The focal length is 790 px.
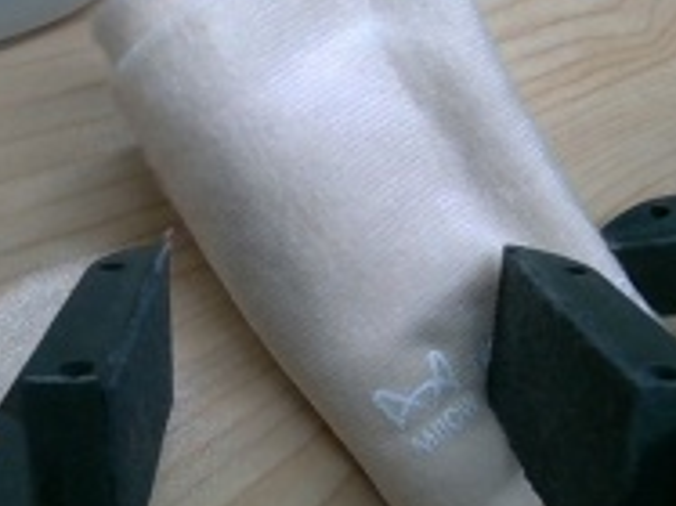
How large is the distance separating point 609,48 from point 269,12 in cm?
11.8

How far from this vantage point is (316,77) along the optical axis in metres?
0.09

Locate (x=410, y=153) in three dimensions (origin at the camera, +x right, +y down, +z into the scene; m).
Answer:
(0.008, -0.012, 0.097)

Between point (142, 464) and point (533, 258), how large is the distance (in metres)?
0.05

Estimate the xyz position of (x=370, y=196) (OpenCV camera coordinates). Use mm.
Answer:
(4, -7, 95)

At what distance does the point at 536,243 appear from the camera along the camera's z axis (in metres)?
0.10

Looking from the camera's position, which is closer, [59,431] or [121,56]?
[59,431]

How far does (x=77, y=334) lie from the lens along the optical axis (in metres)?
0.07

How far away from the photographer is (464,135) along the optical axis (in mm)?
98

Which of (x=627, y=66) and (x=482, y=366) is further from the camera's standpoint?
(x=627, y=66)

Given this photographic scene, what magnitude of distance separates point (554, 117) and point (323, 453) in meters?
0.09

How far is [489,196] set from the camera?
99 mm

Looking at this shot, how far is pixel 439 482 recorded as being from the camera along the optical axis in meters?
0.10

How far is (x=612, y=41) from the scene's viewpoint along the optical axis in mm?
186

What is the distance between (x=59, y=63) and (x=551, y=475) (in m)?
0.10

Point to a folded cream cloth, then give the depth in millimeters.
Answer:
[363,193], 95 millimeters

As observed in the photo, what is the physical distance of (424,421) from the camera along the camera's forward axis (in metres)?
0.10

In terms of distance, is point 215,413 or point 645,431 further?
point 215,413
